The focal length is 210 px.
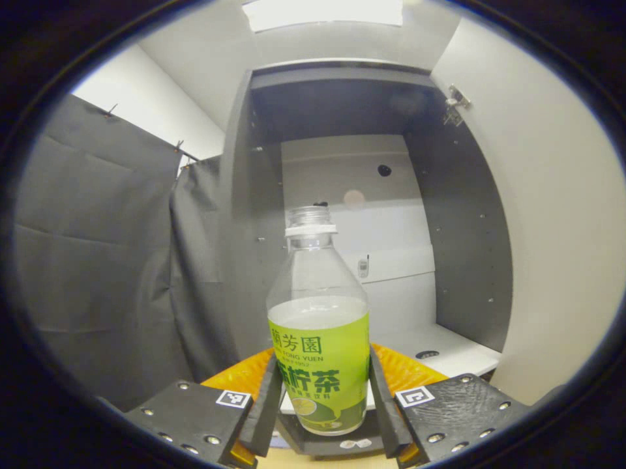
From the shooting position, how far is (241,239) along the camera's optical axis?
219 millimetres

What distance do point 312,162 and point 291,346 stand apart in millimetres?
522

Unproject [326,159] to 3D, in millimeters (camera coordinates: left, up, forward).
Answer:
(-35, 229, 530)

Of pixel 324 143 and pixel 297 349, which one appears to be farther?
pixel 324 143

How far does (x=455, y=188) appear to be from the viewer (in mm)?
333

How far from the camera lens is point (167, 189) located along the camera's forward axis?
3.015 ft

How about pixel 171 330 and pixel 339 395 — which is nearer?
pixel 339 395

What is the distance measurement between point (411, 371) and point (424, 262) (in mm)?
445

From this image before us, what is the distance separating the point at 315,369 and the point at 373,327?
0.427 m

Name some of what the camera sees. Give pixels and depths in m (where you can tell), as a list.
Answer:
- open cabinet door [554, 215]
- white shelf [453, 344]: 0.297 m
- clear bottle [319, 339]

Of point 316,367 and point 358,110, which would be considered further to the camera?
point 358,110

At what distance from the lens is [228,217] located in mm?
195

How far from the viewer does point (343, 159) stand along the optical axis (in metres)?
0.527

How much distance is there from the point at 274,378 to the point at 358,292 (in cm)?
7.7

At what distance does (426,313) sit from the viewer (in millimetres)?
445

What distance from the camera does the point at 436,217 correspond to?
43.2 centimetres

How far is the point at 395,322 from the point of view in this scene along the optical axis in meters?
0.447

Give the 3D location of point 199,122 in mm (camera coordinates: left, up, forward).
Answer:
(1274, 1422, 1748)
